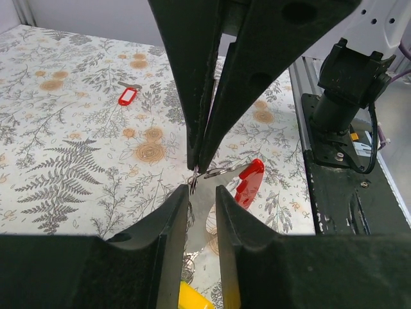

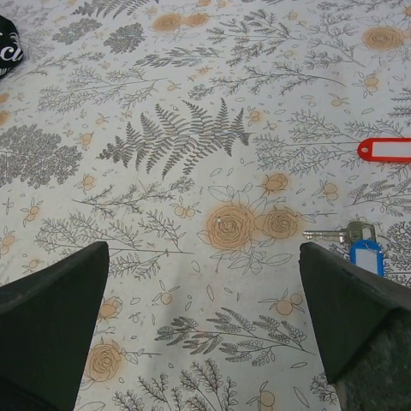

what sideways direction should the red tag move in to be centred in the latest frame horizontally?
left

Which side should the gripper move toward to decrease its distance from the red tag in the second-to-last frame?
left

